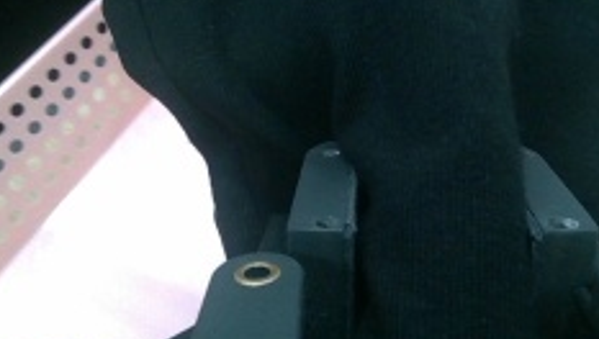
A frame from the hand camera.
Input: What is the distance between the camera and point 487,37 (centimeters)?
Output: Approximately 8.0 centimeters.
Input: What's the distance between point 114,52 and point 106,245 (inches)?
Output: Approximately 5.0 inches.
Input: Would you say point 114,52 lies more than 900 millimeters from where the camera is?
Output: Nope.
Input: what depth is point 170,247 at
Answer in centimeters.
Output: Approximately 33.7 centimeters.
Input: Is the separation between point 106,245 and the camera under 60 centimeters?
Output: Yep.
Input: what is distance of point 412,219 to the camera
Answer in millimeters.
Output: Approximately 75 millimeters.
